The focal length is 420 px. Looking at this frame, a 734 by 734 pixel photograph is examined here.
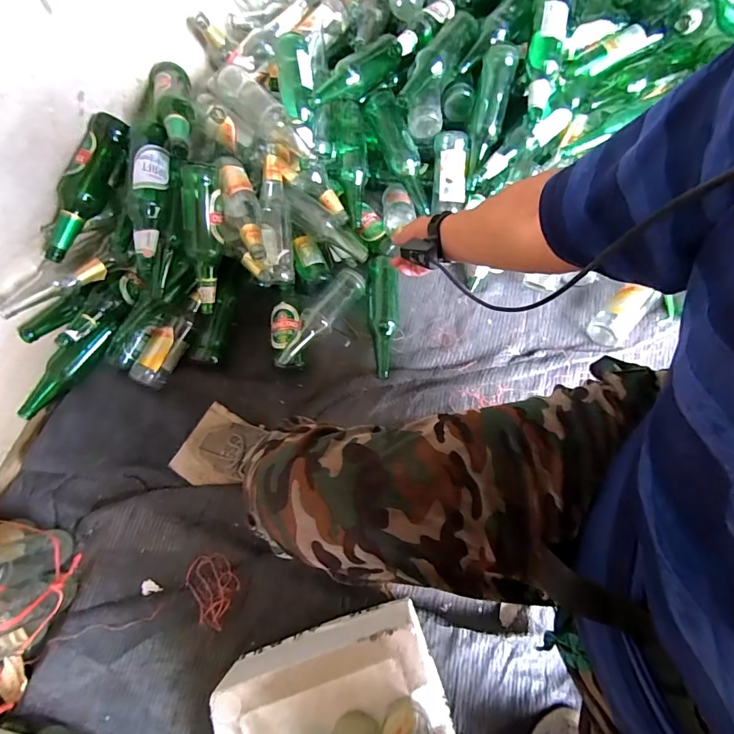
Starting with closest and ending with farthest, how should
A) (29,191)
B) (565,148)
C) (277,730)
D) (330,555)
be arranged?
(330,555), (277,730), (29,191), (565,148)

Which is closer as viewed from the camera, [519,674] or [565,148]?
[519,674]

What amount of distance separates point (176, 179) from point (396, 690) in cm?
95.7

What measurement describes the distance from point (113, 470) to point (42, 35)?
2.390ft

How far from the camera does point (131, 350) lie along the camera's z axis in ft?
2.803

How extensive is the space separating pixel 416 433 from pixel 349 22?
994 mm

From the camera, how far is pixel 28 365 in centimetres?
82.7

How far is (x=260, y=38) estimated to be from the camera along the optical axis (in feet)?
2.936

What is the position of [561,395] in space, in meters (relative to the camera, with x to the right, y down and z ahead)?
(0.188, 0.027, 0.409)

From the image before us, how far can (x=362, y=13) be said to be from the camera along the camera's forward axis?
3.081ft

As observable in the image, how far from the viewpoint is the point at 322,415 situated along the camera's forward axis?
86.6 cm

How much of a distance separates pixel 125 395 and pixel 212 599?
43.5 centimetres

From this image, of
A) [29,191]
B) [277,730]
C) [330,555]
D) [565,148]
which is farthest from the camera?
[565,148]

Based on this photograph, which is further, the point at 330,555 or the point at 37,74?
the point at 37,74

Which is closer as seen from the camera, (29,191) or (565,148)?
(29,191)

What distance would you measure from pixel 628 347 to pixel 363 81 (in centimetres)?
75.9

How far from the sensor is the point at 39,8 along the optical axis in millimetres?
609

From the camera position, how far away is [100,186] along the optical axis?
2.436 feet

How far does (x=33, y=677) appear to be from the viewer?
2.435 ft

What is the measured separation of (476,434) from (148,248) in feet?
2.025

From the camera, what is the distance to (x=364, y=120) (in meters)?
0.917

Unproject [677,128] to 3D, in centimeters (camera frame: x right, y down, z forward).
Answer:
(16.2, -12.4, 22.1)

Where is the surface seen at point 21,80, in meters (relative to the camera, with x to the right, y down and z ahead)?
(-0.509, -0.422, 0.623)
